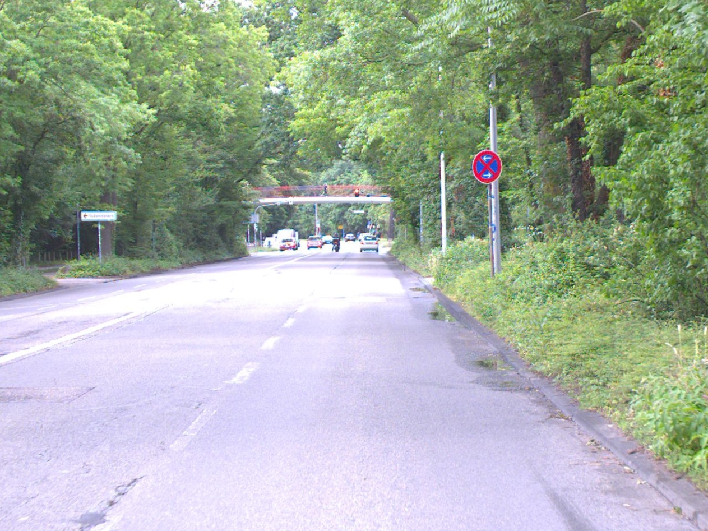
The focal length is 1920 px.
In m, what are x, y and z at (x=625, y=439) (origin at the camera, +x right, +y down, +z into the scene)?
(1.90, 1.21, 13.44)

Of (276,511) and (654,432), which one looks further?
(654,432)

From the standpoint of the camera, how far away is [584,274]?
25554mm

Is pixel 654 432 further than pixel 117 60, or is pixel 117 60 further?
pixel 117 60

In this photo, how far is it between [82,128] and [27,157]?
6.51 feet

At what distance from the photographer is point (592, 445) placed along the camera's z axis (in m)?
13.7

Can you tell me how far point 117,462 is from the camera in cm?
1272

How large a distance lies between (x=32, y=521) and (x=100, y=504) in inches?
28.1

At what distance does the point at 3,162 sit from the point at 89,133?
6.37m

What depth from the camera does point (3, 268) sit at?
2323 inches

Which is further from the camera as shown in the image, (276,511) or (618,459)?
(618,459)

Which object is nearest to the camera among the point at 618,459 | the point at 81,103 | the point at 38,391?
the point at 618,459

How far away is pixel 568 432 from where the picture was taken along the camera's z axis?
14.6m

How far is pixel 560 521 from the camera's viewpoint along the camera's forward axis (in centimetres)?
1004

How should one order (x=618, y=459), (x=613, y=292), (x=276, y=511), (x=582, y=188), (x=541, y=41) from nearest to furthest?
1. (x=276, y=511)
2. (x=618, y=459)
3. (x=613, y=292)
4. (x=541, y=41)
5. (x=582, y=188)

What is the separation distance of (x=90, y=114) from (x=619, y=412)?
48.4 m

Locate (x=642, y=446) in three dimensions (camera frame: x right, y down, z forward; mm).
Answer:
(1945, 1212, 12943)

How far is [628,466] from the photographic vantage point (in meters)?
12.4

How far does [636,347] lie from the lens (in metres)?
17.5

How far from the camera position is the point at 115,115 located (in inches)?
2568

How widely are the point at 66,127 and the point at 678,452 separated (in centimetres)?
5223

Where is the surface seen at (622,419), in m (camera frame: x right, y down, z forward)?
(2.03, 1.15, 14.53)

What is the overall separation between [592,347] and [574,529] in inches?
336
